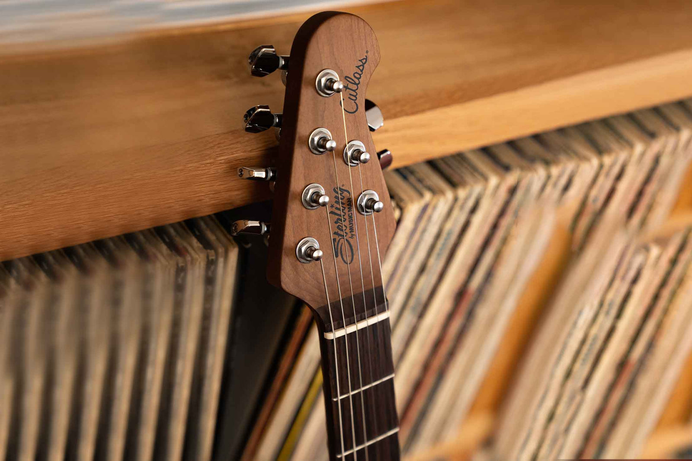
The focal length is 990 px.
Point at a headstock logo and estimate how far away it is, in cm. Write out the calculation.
Pixel: (343, 224)
Endpoints: (341, 185), (344, 263)
Size in the image = sqrt((344 - 341)^2 + (263 - 185)^2) = 78 px
Actual size ≈ 4.8 cm
Depth = focal length * actual size / size in the image = 990 * 4.8 / 78 = 60.9 cm
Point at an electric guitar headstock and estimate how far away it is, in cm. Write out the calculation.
Pixel: (325, 163)
Endpoints: (323, 14), (325, 304)
Size in the image = sqrt((325 - 323)^2 + (304 - 14)^2) = 290 px
Actual size ≈ 17.1 cm
Depth = focal length * actual size / size in the image = 990 * 17.1 / 290 = 58.4 cm
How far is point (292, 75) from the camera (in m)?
0.56
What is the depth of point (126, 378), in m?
0.61
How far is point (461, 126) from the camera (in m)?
0.66
